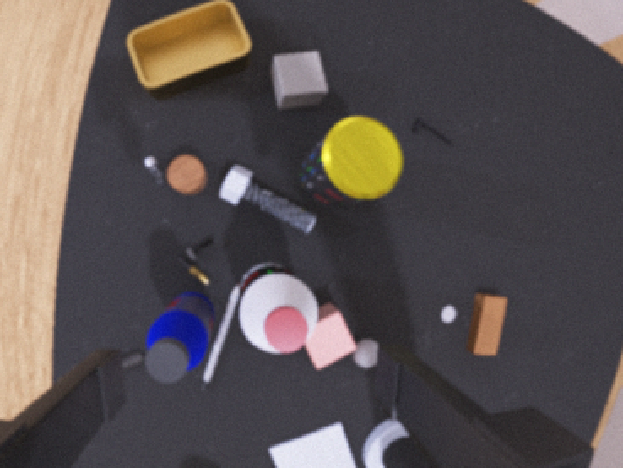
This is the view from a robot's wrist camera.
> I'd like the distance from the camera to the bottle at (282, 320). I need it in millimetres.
258 millimetres.
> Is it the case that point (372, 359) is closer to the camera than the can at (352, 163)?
No
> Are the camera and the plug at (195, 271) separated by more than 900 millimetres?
No
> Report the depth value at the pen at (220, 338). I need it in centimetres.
Roughly 39.9 centimetres from the viewpoint.
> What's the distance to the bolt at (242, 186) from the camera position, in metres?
Depth: 0.378 metres.
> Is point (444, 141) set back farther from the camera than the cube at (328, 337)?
Yes
